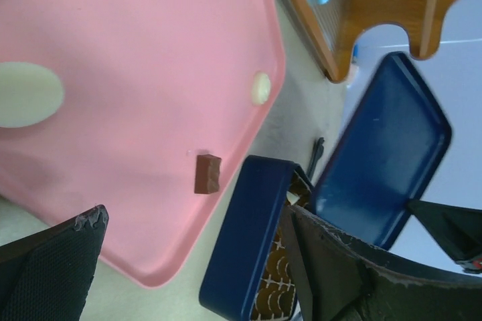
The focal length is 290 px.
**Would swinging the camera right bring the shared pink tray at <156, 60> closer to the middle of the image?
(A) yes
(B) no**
B

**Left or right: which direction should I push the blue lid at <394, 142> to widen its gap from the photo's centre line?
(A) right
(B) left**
A

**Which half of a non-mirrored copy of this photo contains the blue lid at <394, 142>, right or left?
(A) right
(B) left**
A

